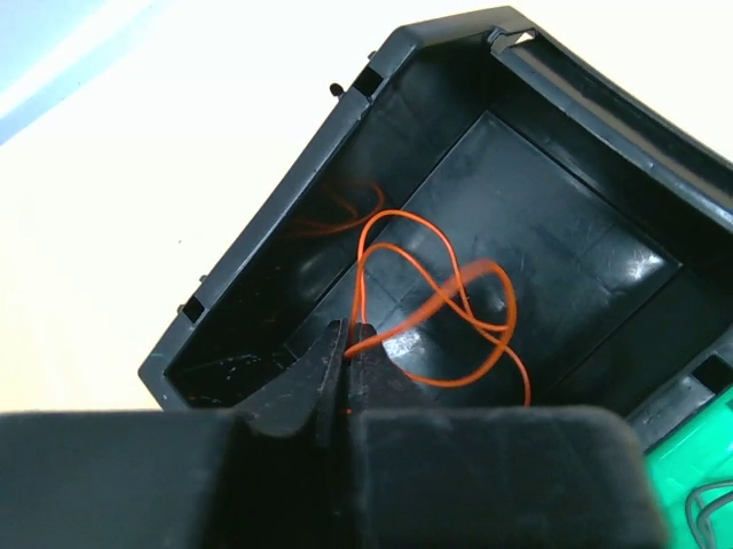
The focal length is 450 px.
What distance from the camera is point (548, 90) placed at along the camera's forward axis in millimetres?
140

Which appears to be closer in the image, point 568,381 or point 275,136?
point 568,381

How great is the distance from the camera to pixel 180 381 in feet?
0.506

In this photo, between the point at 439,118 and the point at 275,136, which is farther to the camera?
the point at 275,136

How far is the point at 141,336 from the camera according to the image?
0.842 ft

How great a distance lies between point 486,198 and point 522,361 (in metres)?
0.069

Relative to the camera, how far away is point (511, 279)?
0.185 m

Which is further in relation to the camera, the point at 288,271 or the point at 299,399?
the point at 288,271

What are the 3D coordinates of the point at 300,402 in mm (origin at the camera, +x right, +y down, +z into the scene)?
(-13, 22, 83)

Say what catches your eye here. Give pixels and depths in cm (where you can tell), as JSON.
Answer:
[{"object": "orange cable", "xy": [441, 303]}, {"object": "black bin", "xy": [550, 206], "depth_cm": 18.0}]

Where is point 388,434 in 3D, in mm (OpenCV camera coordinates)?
(1, 12, 34)

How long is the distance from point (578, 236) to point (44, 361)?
0.319m

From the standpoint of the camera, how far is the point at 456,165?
0.191 metres

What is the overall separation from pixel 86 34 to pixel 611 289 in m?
0.321

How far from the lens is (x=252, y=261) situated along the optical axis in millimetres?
142

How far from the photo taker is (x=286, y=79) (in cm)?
22.3

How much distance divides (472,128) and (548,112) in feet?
0.144

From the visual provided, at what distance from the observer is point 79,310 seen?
27.4 centimetres
